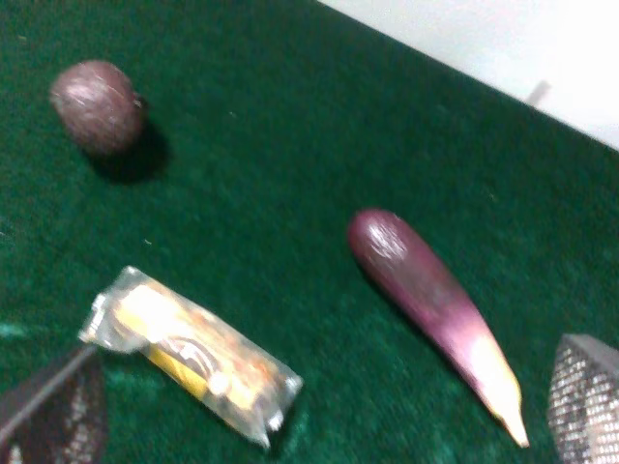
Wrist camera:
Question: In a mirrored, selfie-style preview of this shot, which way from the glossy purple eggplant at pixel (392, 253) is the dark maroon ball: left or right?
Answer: right

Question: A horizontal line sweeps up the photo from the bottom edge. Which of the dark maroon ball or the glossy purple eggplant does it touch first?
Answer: the glossy purple eggplant

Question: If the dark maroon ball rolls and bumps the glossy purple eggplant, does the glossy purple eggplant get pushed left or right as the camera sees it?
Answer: right

